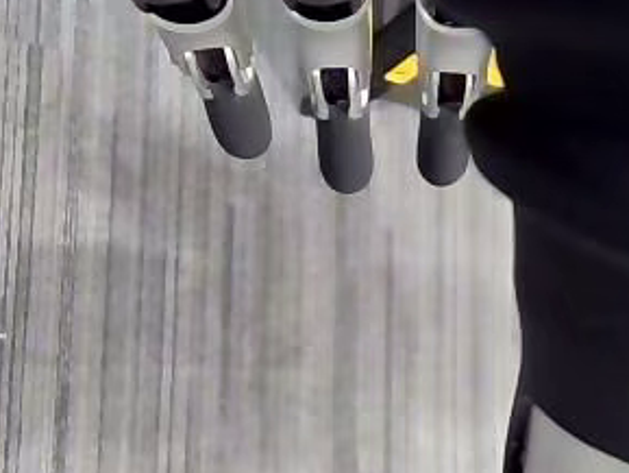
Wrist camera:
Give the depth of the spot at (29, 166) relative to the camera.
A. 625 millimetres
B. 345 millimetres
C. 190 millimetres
A.

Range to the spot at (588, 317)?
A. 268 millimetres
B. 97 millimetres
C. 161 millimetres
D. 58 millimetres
D.

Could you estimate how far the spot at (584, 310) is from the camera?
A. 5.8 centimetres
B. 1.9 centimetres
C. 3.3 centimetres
A.

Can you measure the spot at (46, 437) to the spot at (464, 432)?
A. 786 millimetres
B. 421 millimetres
B.

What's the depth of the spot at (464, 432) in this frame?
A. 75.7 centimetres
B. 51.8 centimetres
A.

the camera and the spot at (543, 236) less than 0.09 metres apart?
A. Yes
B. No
A.

